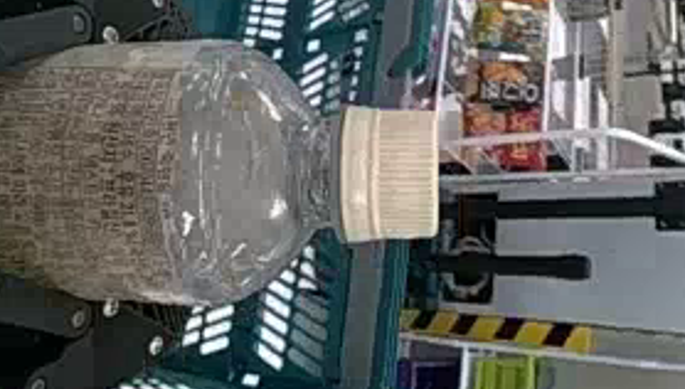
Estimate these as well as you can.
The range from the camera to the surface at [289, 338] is 42 centimetres.
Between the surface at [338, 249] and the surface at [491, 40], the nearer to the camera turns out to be the surface at [338, 249].
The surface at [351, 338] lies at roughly 38 centimetres from the camera.
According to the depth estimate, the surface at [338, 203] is 13 centimetres from the camera.
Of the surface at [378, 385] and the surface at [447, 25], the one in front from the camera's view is the surface at [378, 385].
